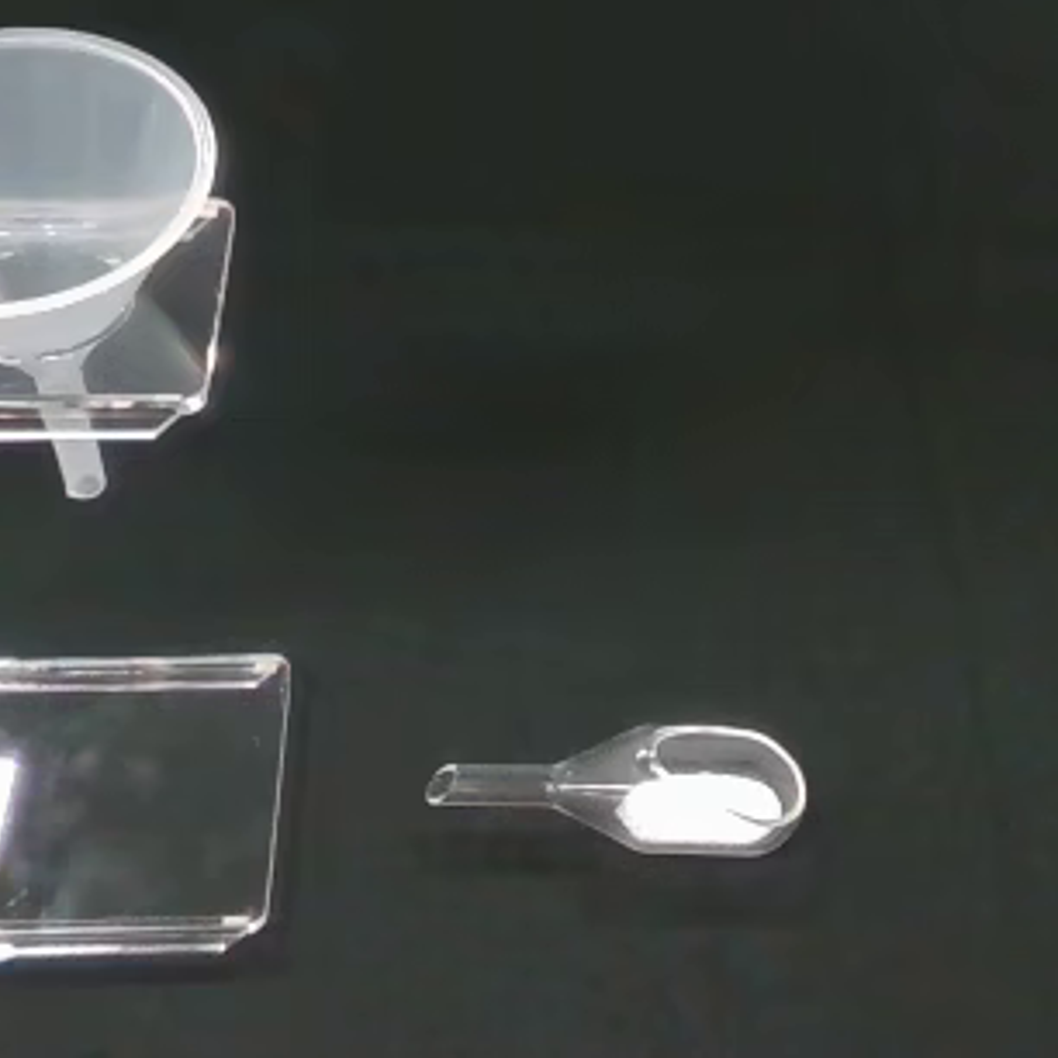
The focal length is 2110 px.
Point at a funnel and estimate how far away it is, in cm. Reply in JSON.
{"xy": [8, 202], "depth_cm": 49.0}
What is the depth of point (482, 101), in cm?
87.1
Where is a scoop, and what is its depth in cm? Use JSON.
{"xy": [658, 800], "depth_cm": 59.5}
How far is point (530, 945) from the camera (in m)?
0.568
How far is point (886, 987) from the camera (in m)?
0.561
